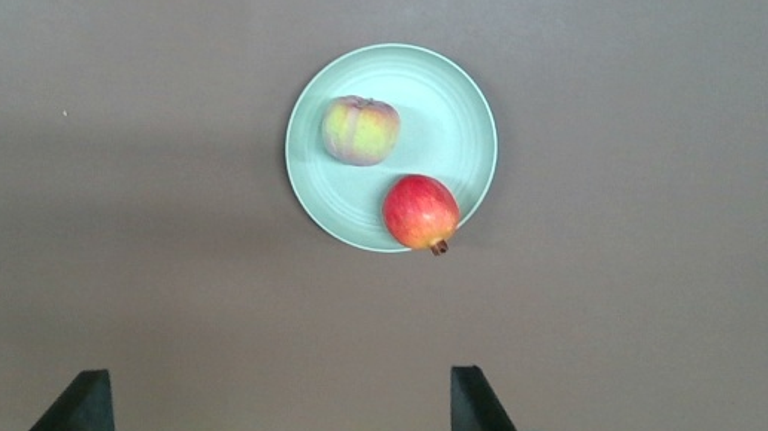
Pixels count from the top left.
[request] Set the gripper width for the fruit at <421, 210>: how wide is it?
[a] 0.075 m
[b] 0.105 m
[reply] a
[request] Find the distance between the green plate and the camera.
[a] 0.297 m
[b] 2.763 m
[c] 1.314 m
[d] 0.625 m
[reply] d
